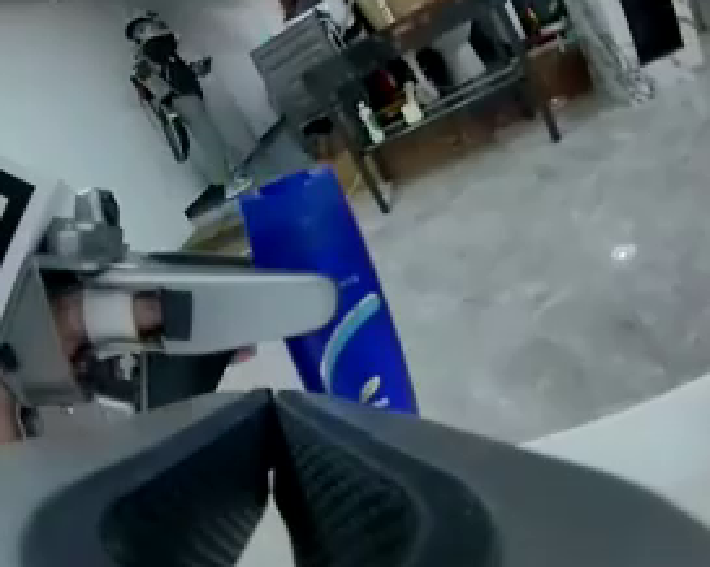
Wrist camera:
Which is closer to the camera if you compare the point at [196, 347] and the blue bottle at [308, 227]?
point at [196, 347]

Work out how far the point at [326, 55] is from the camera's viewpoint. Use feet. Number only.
6.9

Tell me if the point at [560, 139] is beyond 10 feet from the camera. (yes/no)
no

